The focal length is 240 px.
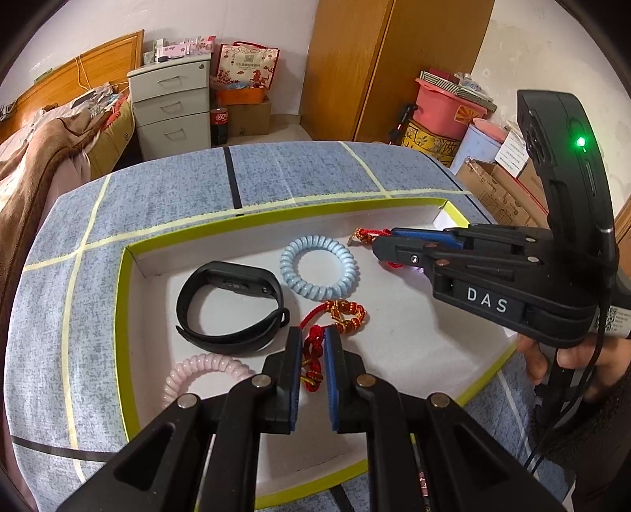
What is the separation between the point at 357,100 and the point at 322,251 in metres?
0.965

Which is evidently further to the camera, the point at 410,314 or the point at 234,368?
the point at 410,314

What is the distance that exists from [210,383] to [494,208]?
2.427 feet

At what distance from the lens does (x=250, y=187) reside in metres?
0.215

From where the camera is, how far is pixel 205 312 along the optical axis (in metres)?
0.138

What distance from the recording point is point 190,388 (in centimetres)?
10.9

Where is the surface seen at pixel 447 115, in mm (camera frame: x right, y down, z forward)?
(538, -620, 708)

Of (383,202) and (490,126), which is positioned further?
(490,126)

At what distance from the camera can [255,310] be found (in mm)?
145

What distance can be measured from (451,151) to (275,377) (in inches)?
45.65

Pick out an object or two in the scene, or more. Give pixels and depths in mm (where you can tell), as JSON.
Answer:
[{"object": "light blue coil band", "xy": [320, 268]}, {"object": "pink coil band", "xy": [204, 374]}, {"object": "wooden wardrobe", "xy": [394, 67]}, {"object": "black wristband", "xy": [233, 306], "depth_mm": 144}, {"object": "table", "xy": [177, 197], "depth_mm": 195}]

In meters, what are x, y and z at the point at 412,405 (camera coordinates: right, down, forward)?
(0.035, 0.046, 0.070)

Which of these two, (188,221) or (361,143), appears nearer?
(188,221)

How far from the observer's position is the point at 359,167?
0.880 feet

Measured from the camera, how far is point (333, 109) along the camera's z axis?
102.1 cm

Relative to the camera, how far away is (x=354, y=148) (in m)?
0.299

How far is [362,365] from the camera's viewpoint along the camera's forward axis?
9.0cm

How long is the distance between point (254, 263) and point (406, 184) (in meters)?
0.213
